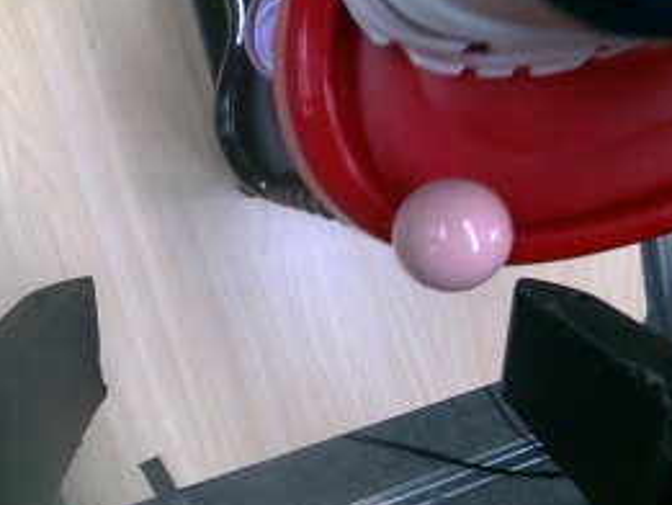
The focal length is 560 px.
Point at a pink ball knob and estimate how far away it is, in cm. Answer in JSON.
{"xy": [451, 233], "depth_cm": 14.6}
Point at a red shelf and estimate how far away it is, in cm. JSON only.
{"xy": [608, 132], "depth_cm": 16.1}
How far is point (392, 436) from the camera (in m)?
1.28
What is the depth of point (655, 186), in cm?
16.2
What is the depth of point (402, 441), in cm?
128.6
